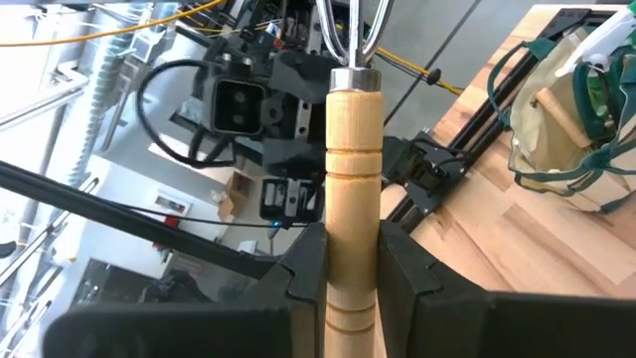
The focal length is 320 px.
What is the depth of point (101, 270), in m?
4.457
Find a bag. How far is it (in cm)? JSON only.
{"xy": [572, 153], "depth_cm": 43.1}
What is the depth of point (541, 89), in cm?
42.1
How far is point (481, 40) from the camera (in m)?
2.153
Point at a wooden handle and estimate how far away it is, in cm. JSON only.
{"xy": [354, 107], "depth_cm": 8.9}
